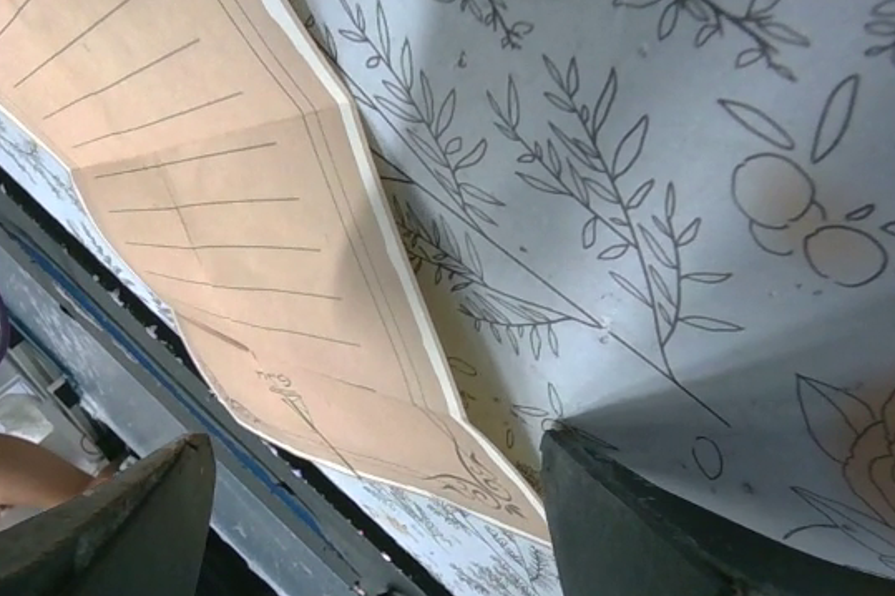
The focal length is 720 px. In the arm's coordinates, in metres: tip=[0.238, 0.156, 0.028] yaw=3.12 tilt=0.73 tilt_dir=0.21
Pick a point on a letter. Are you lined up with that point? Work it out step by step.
Letter: at (218, 200)
Where the gripper would land if it went straight down: (448, 369)
Gap right in the picture: about -0.075 m
Gap up in the picture: about 0.000 m
Picture right, in the arm's axes = (cos(yaw), sin(yaw)) = (cos(3.12), sin(3.12)) = (-1.000, 0.022)
Picture up, in the arm's axes = (-sin(yaw), cos(yaw)) = (-0.022, -1.000)
Move = gap right * picture right + gap up * picture up = -0.075 * (-1.000, 0.022) + 0.000 * (-0.022, -1.000) = (0.075, -0.002) m
Goal = tip + move = (0.238, 0.156) + (0.075, -0.002) = (0.313, 0.154) m
Distance to move = sqrt(0.075^2 + (-0.002)^2) = 0.075 m
Lined up (within 0.02 m)? 0.075 >= 0.02, so no
